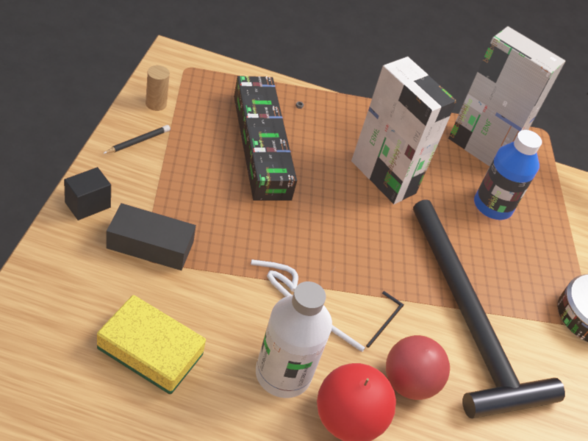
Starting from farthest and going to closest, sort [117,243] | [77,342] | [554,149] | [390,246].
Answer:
[554,149] → [390,246] → [117,243] → [77,342]

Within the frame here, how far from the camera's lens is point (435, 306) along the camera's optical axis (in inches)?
37.76

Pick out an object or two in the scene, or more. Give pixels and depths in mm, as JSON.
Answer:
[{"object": "box", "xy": [264, 139], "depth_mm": 1034}, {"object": "block", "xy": [150, 237], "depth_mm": 908}]

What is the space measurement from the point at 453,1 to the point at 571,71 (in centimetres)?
44.8

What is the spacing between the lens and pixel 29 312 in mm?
855

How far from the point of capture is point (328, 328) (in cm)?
78.5

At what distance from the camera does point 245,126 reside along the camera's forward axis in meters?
1.052

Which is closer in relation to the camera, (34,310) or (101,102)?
(34,310)

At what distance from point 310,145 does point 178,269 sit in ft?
0.912

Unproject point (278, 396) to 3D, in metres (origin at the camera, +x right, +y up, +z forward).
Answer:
(-0.015, -0.181, 0.843)

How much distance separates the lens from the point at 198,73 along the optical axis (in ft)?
3.779

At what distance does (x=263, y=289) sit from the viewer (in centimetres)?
92.9

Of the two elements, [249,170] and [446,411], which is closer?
[446,411]

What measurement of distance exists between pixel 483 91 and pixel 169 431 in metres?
0.597

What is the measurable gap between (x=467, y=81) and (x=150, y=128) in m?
1.549

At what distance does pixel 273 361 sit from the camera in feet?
2.641

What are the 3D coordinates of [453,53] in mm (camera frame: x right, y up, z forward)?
(487, 510, 2500)

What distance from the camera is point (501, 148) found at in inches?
40.43
